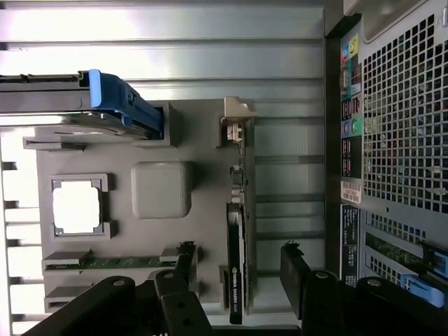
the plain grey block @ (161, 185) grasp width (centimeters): 2.9
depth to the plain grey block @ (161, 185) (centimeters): 13.7
